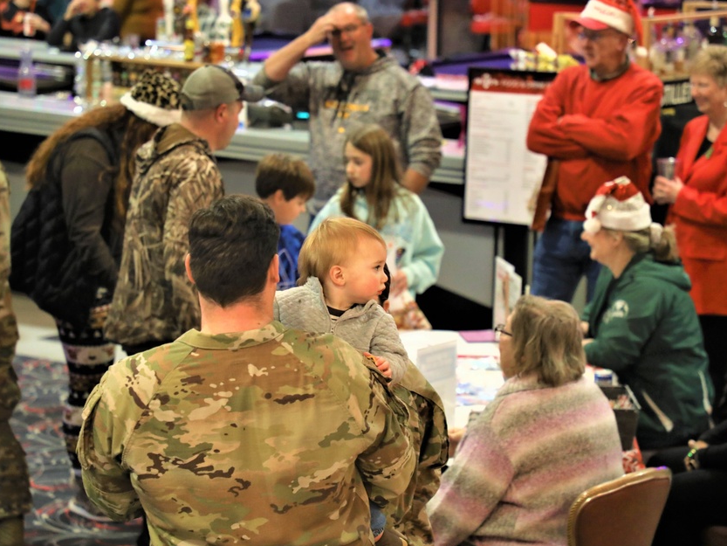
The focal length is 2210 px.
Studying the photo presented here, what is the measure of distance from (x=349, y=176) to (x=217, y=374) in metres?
4.48

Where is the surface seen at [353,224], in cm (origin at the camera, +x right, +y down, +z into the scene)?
(-2, -9, 432)

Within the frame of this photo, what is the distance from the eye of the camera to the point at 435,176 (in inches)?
419

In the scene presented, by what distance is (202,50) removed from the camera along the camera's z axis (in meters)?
11.4

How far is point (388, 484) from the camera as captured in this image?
3806 millimetres

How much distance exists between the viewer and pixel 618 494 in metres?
4.98

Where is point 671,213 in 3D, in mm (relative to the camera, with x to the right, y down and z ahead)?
(1298, -250, 9338)

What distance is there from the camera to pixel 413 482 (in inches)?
162

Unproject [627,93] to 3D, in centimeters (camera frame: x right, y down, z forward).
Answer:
(104, -71, 876)

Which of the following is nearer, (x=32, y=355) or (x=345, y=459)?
(x=345, y=459)

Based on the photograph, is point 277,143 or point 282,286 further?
point 277,143

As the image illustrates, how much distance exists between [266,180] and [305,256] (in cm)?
311

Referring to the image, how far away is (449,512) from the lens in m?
5.43

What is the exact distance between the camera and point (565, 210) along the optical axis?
29.8 feet

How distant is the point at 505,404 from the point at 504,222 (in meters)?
5.02

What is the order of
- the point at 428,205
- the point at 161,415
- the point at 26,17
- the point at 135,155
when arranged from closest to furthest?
the point at 161,415
the point at 135,155
the point at 428,205
the point at 26,17

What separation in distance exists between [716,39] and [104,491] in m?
7.91

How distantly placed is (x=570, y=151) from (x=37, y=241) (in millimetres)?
2397

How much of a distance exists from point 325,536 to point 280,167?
154 inches

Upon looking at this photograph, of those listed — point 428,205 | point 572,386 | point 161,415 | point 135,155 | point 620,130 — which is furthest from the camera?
point 428,205

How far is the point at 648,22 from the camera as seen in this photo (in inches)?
415

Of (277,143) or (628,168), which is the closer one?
(628,168)

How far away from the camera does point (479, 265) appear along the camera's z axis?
10825 mm
